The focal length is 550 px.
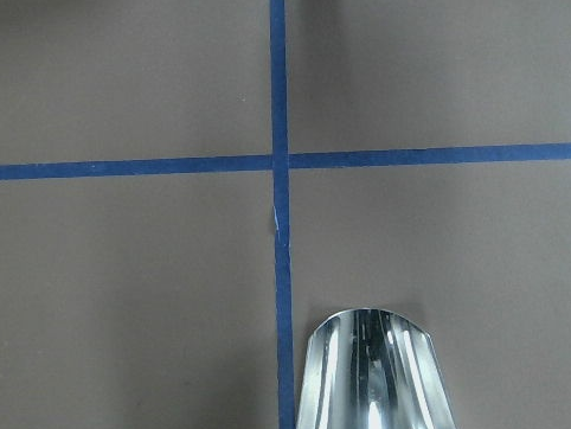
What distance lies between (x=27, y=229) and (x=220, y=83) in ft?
0.522

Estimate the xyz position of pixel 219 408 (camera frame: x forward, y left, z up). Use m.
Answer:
(0.346, 0.041, -0.121)

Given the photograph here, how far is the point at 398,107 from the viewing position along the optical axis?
34.9 cm

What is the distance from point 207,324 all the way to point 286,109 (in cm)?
14.6

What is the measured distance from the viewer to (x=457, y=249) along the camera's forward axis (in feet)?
1.126

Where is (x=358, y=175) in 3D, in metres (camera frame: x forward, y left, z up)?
(0.349, -0.046, 0.025)

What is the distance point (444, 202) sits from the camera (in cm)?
34.5

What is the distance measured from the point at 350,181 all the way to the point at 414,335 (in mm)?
101

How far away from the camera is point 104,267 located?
35.4 centimetres

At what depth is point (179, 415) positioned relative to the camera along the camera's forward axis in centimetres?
34.7

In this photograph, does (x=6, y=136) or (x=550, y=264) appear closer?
(x=550, y=264)

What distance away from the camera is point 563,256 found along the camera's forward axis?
34.0cm

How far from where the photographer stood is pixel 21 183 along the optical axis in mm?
360

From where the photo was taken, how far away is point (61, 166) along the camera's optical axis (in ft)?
1.178

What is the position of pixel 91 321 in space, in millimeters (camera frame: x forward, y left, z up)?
(353, 125, -69)

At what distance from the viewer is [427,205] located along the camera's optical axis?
345 mm

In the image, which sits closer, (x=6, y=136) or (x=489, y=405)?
(x=489, y=405)

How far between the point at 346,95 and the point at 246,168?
0.262 ft

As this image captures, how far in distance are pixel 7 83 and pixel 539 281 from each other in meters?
0.367

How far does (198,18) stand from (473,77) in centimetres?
18.3

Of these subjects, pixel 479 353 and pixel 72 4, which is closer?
pixel 479 353
